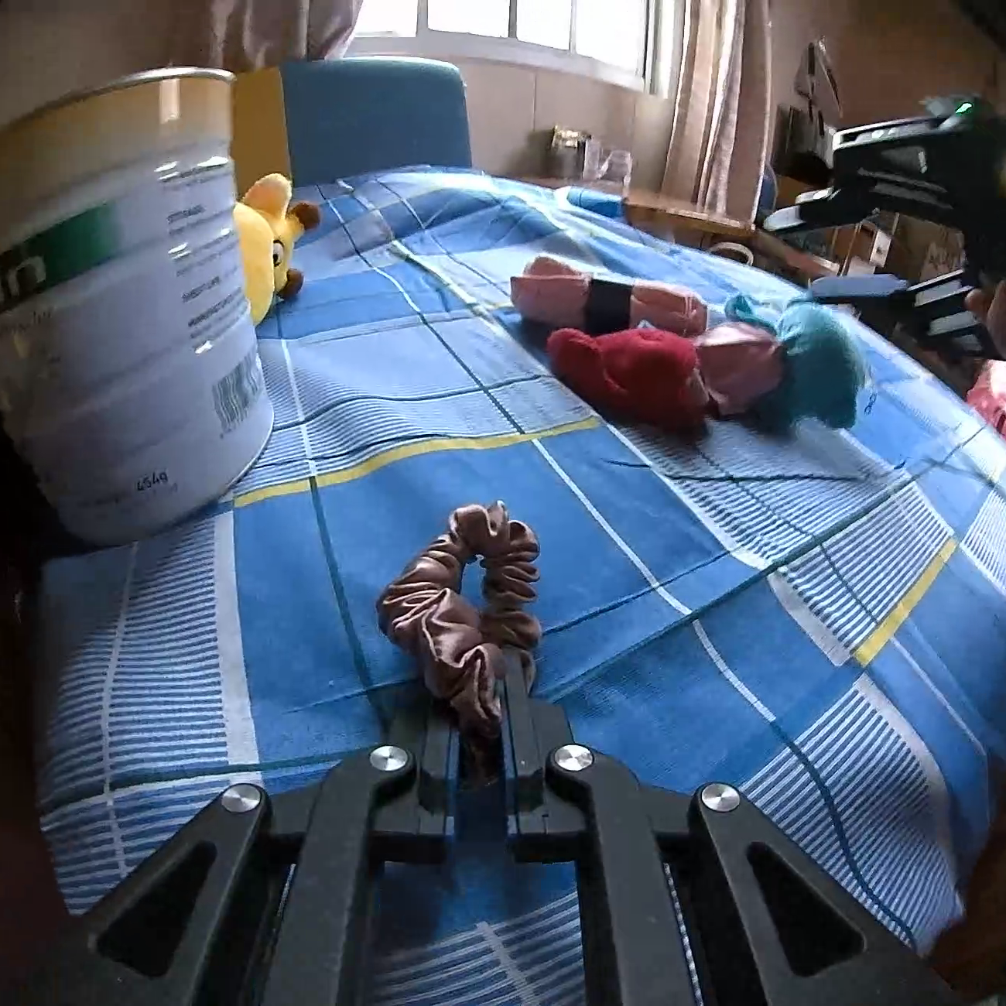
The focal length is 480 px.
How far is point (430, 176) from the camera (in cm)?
52.2
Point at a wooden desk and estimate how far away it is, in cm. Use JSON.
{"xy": [690, 214], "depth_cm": 78.7}
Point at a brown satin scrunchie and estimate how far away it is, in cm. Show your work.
Location: (459, 597)
Opposite edges: (415, 556), (532, 660)
Size in pixels = √((532 - 415)² + (660 - 556)²) = 157 px
True size ≈ 3.9 cm
Distance from the camera = focal length × true size / size in pixels = 480 × 3.9 / 157 = 11.9 cm
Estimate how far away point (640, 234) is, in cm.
48.1
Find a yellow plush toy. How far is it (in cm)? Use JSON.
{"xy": [265, 239], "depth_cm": 21.9}
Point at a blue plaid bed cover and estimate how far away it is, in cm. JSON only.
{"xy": [712, 542], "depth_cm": 16.0}
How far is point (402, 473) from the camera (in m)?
0.180
